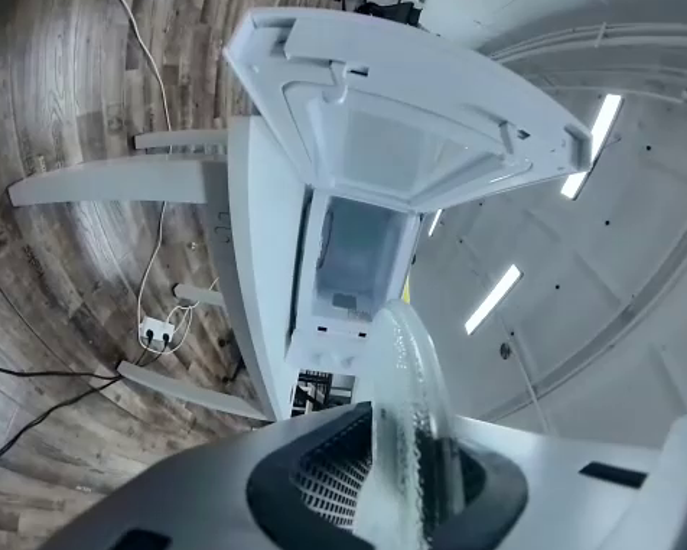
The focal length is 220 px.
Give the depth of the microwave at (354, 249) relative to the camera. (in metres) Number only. 0.72
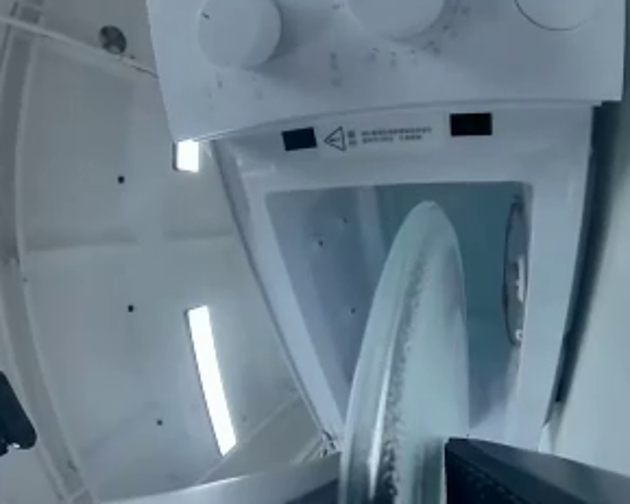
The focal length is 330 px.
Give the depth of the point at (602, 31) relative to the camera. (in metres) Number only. 0.08
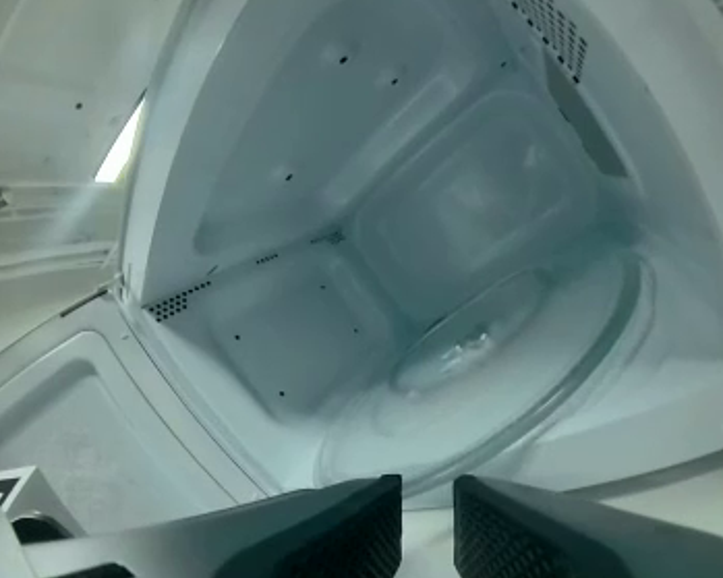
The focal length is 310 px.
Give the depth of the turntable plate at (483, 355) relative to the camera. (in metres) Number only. 0.19
